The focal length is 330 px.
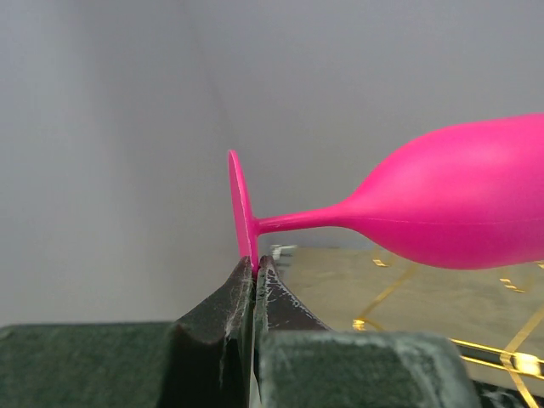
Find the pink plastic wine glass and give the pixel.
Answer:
[458, 208]

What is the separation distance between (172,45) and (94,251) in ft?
0.98

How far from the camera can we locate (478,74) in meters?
0.49

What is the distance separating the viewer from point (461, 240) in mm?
124

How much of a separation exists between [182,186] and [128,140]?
4.62 inches

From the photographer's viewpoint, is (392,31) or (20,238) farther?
(392,31)

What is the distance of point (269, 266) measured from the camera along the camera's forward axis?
0.414 ft

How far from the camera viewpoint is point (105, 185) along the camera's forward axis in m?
0.35

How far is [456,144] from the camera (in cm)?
13.1

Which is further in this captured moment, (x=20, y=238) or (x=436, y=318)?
(x=436, y=318)

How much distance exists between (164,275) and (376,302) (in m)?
0.44

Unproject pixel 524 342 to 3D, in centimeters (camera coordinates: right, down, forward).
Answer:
(44.0, 23.9, 57.8)

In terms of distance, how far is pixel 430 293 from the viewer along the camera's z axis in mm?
679

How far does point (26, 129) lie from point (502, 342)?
2.479ft

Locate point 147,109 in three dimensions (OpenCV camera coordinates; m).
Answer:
(-0.161, -0.122, 0.412)

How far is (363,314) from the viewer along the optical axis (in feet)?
2.23

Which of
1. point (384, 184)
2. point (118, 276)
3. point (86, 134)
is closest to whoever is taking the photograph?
point (384, 184)

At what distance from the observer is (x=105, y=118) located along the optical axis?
35.1cm
